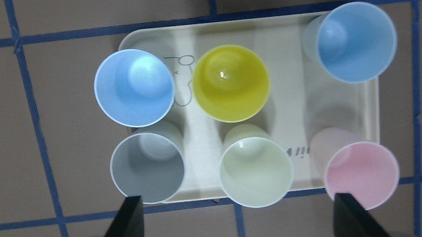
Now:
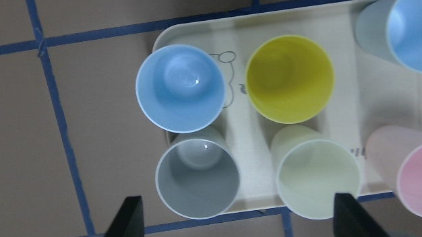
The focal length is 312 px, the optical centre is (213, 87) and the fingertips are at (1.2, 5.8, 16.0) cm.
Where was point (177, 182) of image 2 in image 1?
[135, 171]
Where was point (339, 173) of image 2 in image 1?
[276, 168]
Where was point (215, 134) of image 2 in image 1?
[172, 129]
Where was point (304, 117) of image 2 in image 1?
[244, 117]
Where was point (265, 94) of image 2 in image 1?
[214, 95]
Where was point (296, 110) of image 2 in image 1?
[237, 110]
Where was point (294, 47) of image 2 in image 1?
[239, 54]
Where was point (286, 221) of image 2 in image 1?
[238, 210]
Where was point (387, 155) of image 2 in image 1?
[322, 153]
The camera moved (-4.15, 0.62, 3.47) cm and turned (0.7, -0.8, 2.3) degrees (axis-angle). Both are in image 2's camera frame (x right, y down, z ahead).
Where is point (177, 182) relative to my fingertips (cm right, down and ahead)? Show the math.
In image 1: (135, 171)
Lens distortion: small
Corrected for the turn = (135, 171) rotated by (-0.7, 0.8, -2.3) degrees = (143, 178)
Disparity in x = 143 - 177 = -34 px
Pixels from centre = 143 - 213 = -70 px
Depth = (focal length · move right - pixels from centre · move ahead) / disparity = (312 · (-4.15) - (-70) · 3.47) / (-34) = (-1294.8 - (-242.9)) / (-34) = -1051.9 / (-34) = 30.9 cm
Right of the camera = (x - centre x) · depth / focal length = (177 - 213) · 30.9 / 312 = -3.6 cm
Down from the camera = (y - centre y) · depth / focal length = (182 - 87) · 30.9 / 312 = 9.4 cm
From the fingertips = (right, down, depth) - fingertips = (-3.6, 9.4, 30.9) - (1.2, 5.8, 16.0) = (-4.8, 3.6, 14.9) cm
Between the fingers? no
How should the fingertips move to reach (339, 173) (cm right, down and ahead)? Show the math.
In image 1: (276, 168)
Lens distortion: small
Corrected for the turn = (276, 168) rotated by (-0.7, 0.8, -2.3) degrees = (284, 170)
Disparity in x = 284 - 339 = -55 px
Pixels from centre = 284 - 213 = 71 px
Depth = (focal length · move right - pixels from centre · move ahead) / disparity = (312 · (-4.15) - 71 · 3.47) / (-55) = (-1294.8 - 246.37) / (-55) = -1541.17 / (-55) = 28.0 cm
Right of the camera = (x - centre x) · depth / focal length = (339 - 213) · 28.0 / 312 = 11.3 cm
Down from the camera = (y - centre y) · depth / focal length = (173 - 87) · 28.0 / 312 = 7.7 cm
From the fingertips = (right, down, depth) - fingertips = (11.3, 7.7, 28.0) - (1.2, 5.8, 16.0) = (10.1, 1.9, 12.0) cm
Between the fingers? no
